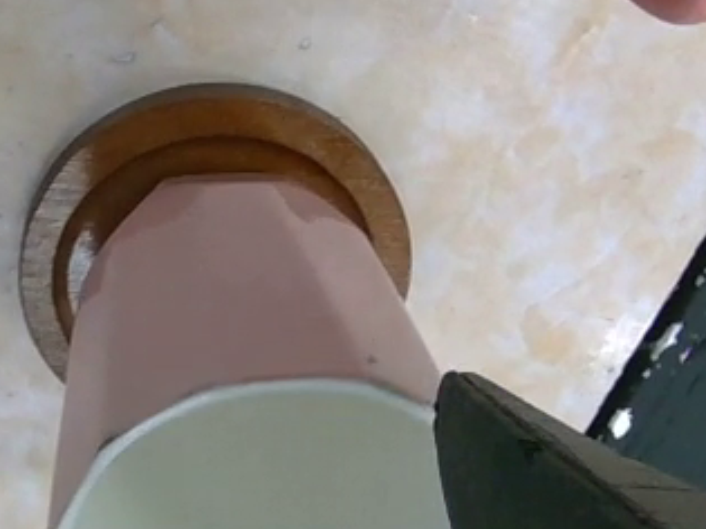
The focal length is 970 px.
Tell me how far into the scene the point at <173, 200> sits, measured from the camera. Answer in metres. 0.233 m.
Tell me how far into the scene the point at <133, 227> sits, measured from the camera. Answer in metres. 0.233 m.
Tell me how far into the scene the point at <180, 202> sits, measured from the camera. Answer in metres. 0.231 m.
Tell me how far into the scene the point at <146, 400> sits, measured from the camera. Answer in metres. 0.156 m.
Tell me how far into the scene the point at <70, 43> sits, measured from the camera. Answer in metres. 0.239 m.
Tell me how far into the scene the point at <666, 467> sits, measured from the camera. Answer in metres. 0.349 m.
